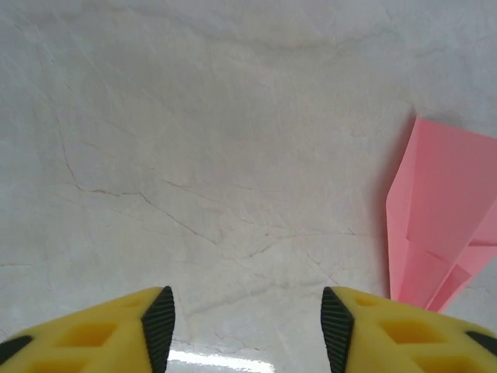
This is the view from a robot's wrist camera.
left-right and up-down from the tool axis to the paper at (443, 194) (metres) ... right: 0.166, then down: 0.044
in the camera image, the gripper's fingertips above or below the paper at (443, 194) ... below
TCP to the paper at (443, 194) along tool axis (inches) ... 6.2
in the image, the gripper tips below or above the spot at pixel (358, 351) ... above
